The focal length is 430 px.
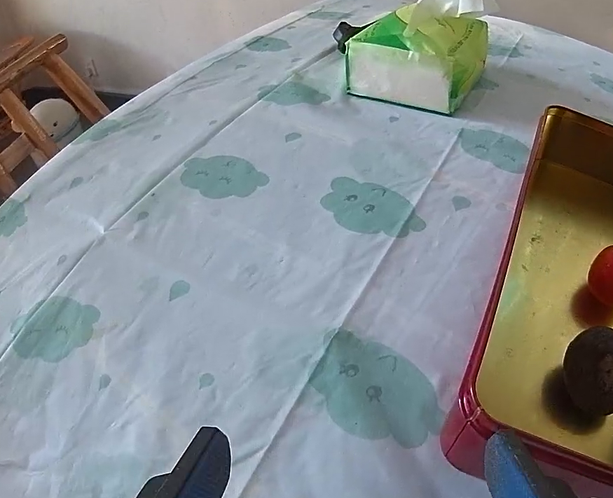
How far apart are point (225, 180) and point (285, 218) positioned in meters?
0.062

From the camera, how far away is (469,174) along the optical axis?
0.274 metres

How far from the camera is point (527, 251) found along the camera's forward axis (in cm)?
22.1

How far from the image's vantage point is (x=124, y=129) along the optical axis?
36.6 centimetres

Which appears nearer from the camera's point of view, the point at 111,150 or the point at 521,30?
the point at 111,150

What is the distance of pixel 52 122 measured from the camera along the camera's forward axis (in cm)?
127.5

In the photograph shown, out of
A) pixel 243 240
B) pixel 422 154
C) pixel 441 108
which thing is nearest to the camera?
pixel 243 240

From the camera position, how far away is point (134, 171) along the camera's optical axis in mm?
315

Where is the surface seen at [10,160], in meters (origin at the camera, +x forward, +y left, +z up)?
(0.583, 0.490, 0.166)

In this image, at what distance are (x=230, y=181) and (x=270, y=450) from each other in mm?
183

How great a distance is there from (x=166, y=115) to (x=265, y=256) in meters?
0.214

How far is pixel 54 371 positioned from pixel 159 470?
8.9 cm

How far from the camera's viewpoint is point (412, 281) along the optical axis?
0.217 m

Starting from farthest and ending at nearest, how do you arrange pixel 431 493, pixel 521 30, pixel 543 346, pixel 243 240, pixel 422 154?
pixel 521 30 → pixel 422 154 → pixel 243 240 → pixel 543 346 → pixel 431 493

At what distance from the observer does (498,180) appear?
269 millimetres

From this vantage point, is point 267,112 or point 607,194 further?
point 267,112

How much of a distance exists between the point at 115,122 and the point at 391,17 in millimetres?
268

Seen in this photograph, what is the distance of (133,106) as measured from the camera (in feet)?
1.297

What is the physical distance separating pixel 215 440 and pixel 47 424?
0.143 m

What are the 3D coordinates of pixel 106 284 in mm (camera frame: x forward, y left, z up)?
(237, 119, -17)

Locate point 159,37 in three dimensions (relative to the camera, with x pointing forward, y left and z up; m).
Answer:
(1.291, 0.511, 0.734)

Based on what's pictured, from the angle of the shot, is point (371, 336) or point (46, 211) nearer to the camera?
point (371, 336)

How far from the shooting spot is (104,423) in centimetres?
17.8
